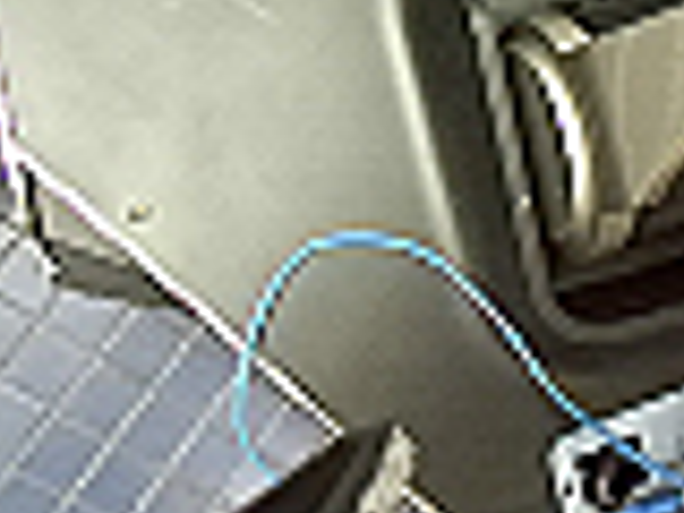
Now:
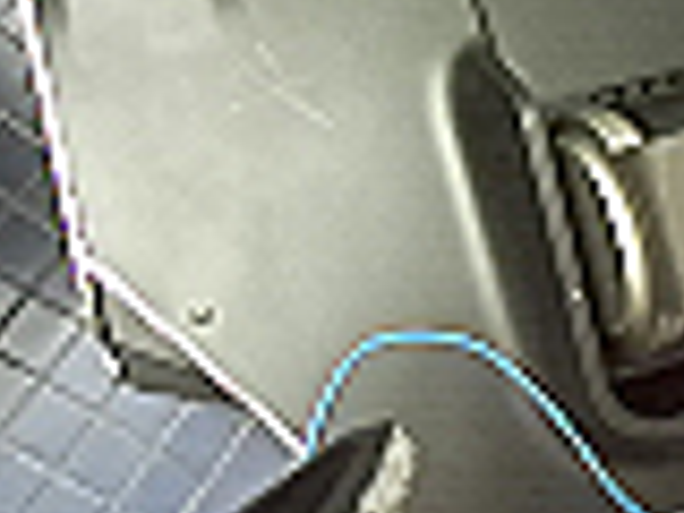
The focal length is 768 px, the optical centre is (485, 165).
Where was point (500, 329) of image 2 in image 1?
[446, 235]
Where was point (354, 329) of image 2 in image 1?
[297, 231]
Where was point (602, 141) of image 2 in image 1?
[551, 44]
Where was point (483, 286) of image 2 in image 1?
[430, 192]
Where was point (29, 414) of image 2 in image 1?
out of view
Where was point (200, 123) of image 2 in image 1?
[139, 16]
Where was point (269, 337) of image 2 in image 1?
[211, 237]
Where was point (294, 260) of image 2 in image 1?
[238, 160]
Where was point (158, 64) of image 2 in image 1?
out of view
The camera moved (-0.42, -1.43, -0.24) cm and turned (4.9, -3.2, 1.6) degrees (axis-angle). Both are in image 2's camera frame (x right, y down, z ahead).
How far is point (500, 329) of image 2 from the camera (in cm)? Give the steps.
In image 1: (446, 235)
Lens distortion: small
Corrected for the turn = (446, 235) rotated by (-4.9, 3.2, -1.6) degrees = (492, 302)
Parallax in y = 302 - 329 = -27 px
Pixels from centre = 302 - 165 = 137 px
Depth = (focal length * move down - pixels from centre * move ahead) / parallax = (768 * (-1.43) - 137 * (-0.24)) / (-27) = (-1098.24 - (-32.88)) / (-27) = -1065.36 / (-27) = 39.5 cm
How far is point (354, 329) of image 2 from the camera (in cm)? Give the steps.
In image 1: (297, 231)
Lens distortion: small
Corrected for the turn = (297, 231) rotated by (-4.9, 3.2, -1.6) degrees = (343, 301)
Parallax in y = 301 - 329 = -28 px
Pixels from centre = 301 - 165 = 136 px
Depth = (focal length * move down - pixels from centre * move ahead) / parallax = (768 * (-1.43) - 136 * (-0.24)) / (-28) = (-1098.24 - (-32.64)) / (-28) = -1065.6 / (-28) = 38.1 cm
